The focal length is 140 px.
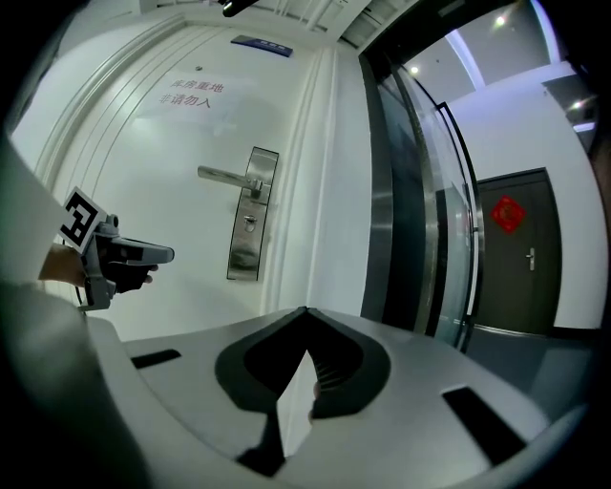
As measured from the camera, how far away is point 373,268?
1.315ft

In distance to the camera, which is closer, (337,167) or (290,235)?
(290,235)

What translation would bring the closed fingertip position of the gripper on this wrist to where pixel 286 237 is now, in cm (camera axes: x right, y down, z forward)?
(-3.7, -6.2, 21.1)

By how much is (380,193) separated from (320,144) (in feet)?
0.770

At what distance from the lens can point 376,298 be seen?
37.6 cm

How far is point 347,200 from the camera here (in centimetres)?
39.0

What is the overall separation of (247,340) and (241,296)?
280 mm

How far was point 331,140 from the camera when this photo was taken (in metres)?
0.358

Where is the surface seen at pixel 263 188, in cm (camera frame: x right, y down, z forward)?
(-10.4, -12.5, 32.3)

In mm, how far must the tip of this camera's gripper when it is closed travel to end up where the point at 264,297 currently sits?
246

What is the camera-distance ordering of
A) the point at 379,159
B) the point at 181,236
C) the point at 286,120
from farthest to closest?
the point at 379,159 → the point at 286,120 → the point at 181,236

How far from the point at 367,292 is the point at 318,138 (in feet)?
1.530

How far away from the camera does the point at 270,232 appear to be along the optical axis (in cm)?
32.9

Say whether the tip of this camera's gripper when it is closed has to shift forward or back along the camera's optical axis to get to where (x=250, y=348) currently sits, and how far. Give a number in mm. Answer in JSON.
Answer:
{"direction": "back", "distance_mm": 51}

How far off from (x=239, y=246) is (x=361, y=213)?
0.347 metres

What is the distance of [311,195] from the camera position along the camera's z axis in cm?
33.1

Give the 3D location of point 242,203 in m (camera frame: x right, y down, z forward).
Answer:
(-0.144, -0.085, 0.306)

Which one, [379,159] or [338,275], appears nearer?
[338,275]

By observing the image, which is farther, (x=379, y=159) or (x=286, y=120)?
(x=379, y=159)

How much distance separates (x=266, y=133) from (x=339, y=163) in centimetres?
22.2

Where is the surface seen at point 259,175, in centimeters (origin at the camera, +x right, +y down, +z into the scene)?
(-11.5, -16.0, 32.1)

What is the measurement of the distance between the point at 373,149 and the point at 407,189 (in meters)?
0.194

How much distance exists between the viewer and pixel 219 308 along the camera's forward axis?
282 millimetres

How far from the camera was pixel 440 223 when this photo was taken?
0.276m

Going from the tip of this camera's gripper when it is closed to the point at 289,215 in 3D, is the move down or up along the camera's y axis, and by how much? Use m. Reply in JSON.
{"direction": "up", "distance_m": 0.112}

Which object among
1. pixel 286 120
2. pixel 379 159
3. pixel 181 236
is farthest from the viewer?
pixel 379 159

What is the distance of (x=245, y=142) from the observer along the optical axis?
1.035 feet
